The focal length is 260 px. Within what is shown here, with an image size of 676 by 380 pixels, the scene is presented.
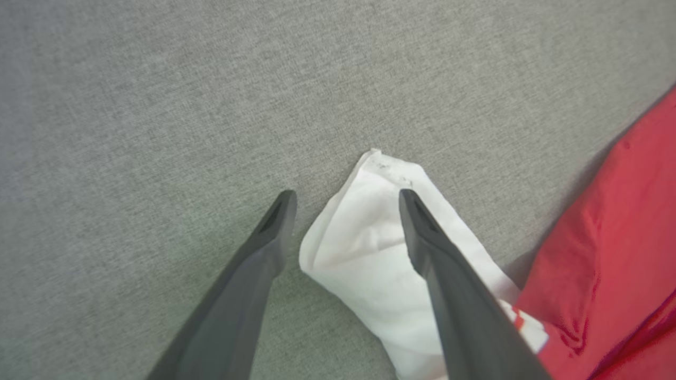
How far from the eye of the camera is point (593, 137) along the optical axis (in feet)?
0.496

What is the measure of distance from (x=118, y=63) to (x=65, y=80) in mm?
25

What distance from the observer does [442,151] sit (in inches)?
5.29

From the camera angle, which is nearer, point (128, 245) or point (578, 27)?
point (128, 245)

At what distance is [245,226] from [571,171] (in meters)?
0.186

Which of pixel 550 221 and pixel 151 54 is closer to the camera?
pixel 151 54

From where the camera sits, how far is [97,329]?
0.111 meters

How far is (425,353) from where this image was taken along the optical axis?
0.387 feet

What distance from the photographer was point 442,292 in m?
0.068

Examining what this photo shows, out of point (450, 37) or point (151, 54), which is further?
point (450, 37)

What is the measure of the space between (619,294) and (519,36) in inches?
6.04

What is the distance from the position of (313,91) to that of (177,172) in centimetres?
7.3

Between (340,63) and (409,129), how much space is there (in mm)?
48

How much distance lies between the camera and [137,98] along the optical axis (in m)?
0.112

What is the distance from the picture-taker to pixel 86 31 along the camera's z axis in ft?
0.359

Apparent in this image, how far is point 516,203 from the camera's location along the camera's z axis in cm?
14.3

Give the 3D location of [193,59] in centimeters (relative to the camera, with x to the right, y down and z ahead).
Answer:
(-6.7, -6.1, 11.6)

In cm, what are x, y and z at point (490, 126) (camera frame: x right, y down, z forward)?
(8.3, -3.5, 13.9)

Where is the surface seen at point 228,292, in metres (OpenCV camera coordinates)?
(-0.026, 0.024, 0.061)

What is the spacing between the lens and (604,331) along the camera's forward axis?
0.414ft

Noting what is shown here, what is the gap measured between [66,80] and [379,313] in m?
0.177
